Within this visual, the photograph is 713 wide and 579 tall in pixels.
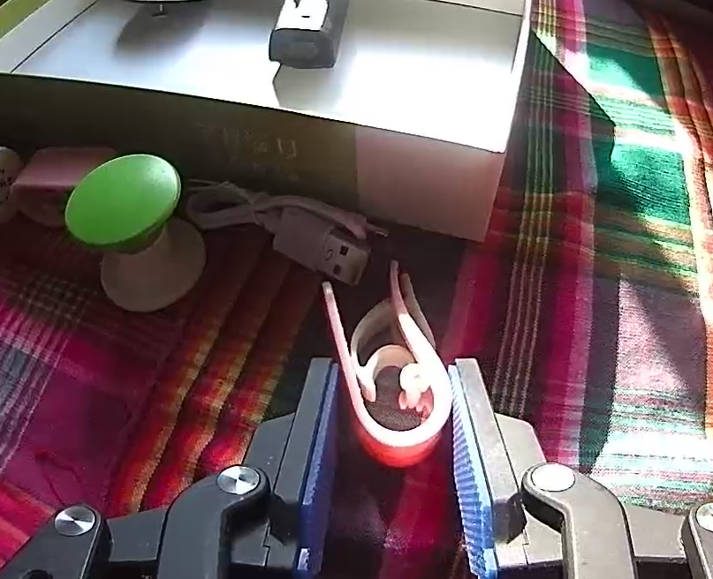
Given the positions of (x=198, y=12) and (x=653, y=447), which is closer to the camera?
(x=653, y=447)

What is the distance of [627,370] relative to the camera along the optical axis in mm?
132

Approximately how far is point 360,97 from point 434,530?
0.150 m

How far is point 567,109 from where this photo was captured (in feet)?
0.628

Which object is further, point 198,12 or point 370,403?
point 198,12

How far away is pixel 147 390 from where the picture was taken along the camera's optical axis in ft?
0.439

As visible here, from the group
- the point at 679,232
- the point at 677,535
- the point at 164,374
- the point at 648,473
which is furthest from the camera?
the point at 679,232

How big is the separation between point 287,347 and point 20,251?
0.103 meters

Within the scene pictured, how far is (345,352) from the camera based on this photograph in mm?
124

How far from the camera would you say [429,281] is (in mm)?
151

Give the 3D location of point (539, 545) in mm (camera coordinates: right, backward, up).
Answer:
(26, -70, -38)

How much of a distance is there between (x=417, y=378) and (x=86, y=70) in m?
0.211

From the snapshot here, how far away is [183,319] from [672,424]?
0.135m

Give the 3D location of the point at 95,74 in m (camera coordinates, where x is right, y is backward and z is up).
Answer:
(-0.121, -0.215, 0.095)

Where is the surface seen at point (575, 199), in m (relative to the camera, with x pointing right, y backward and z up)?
(0.071, -0.164, 0.029)

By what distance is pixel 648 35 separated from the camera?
227 millimetres

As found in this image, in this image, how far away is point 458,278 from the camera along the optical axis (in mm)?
151

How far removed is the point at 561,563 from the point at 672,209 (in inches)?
5.55

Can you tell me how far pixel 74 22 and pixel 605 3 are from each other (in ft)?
0.971

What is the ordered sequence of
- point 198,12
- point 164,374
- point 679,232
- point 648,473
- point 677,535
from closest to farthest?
point 677,535 < point 648,473 < point 164,374 < point 679,232 < point 198,12

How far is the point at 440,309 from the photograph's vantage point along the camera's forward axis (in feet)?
0.478

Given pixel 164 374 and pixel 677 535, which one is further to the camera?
pixel 164 374

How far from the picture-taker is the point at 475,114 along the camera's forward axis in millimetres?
187
